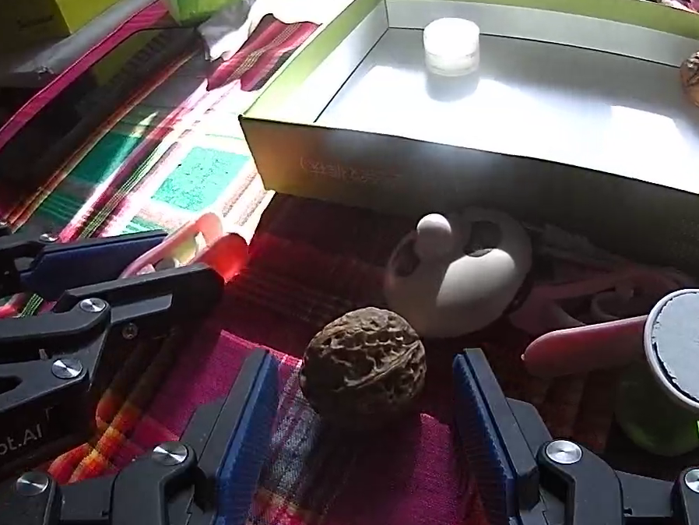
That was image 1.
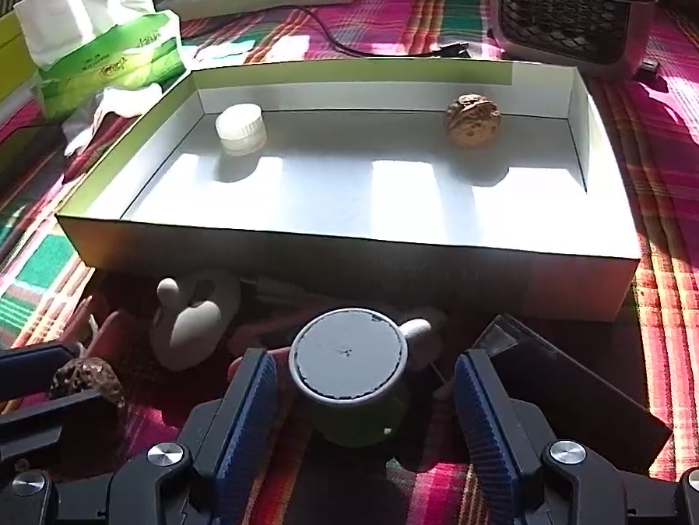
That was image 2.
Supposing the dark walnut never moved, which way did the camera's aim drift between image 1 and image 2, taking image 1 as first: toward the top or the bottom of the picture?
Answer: the bottom
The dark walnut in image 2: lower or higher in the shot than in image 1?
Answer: higher
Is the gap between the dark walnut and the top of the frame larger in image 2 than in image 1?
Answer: no
